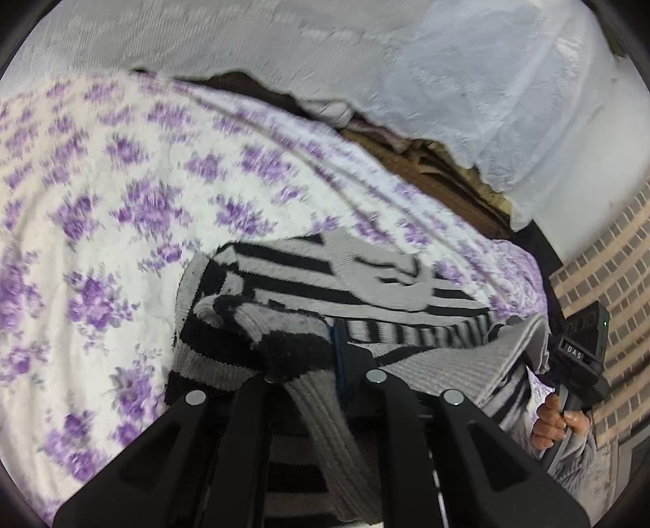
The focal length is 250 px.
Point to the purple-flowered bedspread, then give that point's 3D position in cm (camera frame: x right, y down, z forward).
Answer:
[122, 203], at (-17.4, -5.5, 16.2)

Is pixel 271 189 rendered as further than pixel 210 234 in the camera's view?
Yes

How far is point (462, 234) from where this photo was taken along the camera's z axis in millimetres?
415

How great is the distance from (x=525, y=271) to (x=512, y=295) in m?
0.192

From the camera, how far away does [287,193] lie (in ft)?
0.915

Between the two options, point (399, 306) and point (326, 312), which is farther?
point (399, 306)

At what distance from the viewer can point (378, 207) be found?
337 millimetres

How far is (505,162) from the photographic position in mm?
486

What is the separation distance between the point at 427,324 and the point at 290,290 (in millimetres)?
161

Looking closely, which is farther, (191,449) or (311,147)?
(311,147)

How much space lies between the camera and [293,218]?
0.860ft

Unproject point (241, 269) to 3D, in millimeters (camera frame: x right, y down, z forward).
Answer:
(-62, 2, 186)

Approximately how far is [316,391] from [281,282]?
13.5cm

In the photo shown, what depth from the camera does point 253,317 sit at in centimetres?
9.2

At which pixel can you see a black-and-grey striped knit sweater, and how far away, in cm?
(366, 293), 24.2 cm

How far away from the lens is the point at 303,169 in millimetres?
312

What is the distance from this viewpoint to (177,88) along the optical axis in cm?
28.6

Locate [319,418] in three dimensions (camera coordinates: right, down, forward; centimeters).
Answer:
(-0.1, 4.7, 6.7)

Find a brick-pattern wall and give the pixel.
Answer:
(609, 264)

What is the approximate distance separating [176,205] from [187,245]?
0.047m
